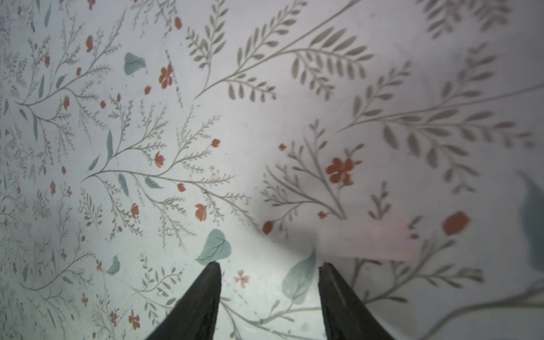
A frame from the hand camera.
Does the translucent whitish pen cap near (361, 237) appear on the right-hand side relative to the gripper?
Yep
